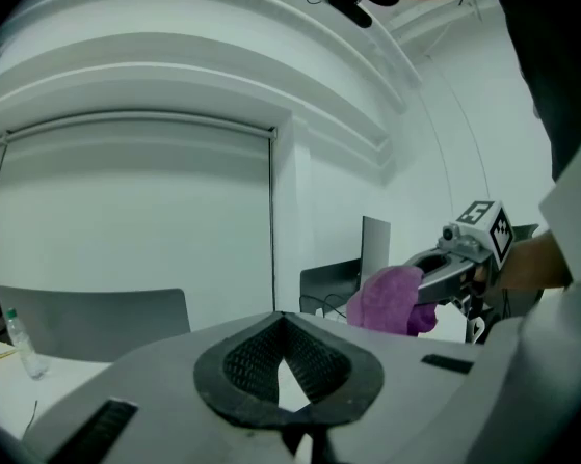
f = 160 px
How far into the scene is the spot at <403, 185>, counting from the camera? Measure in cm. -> approximately 117.1 centimeters
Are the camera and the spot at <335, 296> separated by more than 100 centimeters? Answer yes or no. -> no
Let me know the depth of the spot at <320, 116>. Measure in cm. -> approximately 86.3 centimeters
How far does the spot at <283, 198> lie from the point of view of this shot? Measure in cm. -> approximately 78.5 centimeters
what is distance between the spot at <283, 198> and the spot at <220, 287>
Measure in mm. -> approximately 538 millimeters
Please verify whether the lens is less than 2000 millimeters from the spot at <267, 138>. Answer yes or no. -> yes
